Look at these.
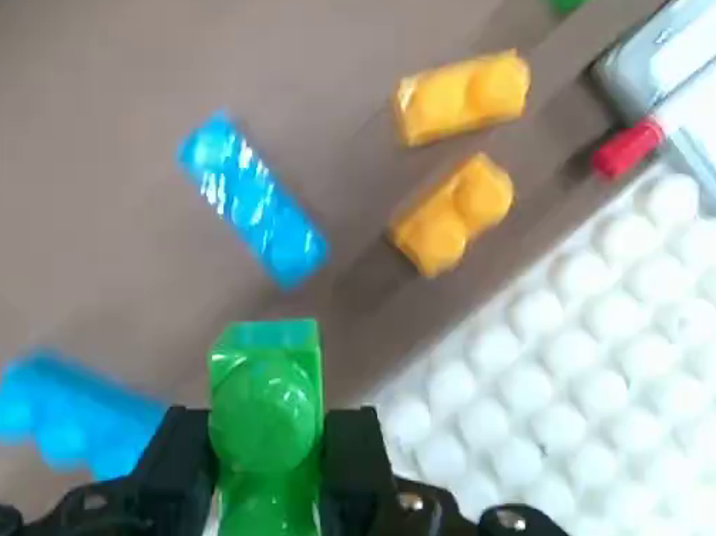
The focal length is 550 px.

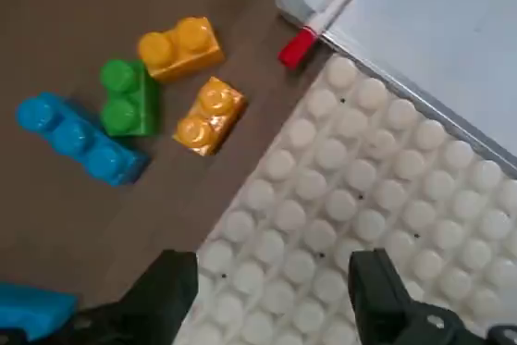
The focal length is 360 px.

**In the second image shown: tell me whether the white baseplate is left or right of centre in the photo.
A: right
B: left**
A

